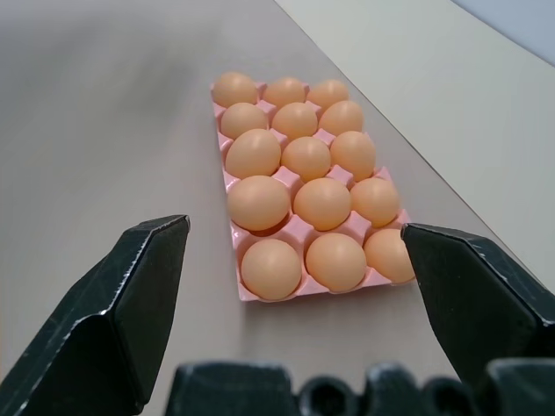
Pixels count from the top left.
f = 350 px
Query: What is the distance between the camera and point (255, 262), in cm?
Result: Approx. 22 cm.
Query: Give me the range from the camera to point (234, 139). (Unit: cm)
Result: Approx. 30 cm.
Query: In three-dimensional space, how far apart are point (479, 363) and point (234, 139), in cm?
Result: Approx. 26 cm.
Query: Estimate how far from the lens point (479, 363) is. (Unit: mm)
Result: Approx. 69 mm.
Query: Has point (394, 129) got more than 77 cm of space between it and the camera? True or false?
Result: False.
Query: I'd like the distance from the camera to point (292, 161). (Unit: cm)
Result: Approx. 28 cm.
